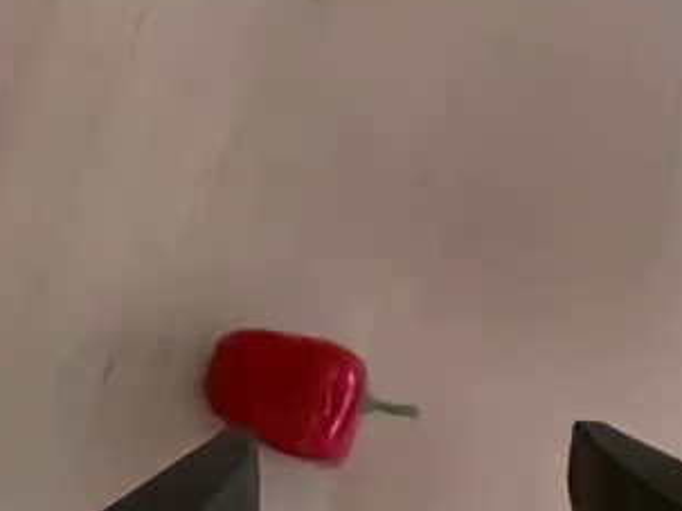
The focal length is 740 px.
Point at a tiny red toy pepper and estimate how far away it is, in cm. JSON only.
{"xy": [289, 392], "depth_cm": 15.8}
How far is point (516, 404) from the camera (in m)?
0.19
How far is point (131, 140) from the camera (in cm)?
17.8
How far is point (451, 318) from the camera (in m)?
0.19
